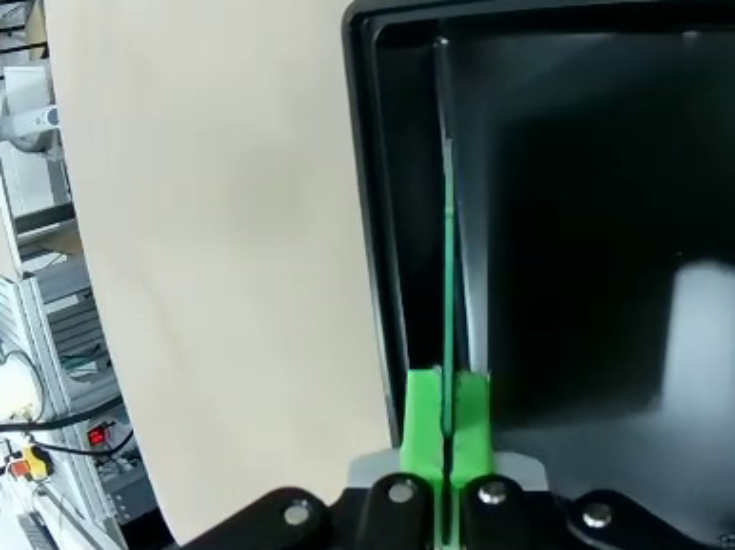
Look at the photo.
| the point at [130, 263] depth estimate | 419 mm. |
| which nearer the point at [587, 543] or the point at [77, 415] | The point at [587, 543]. |
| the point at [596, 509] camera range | 100 mm. |
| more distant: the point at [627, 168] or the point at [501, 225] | The point at [501, 225]. |
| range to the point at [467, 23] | 176 mm. |
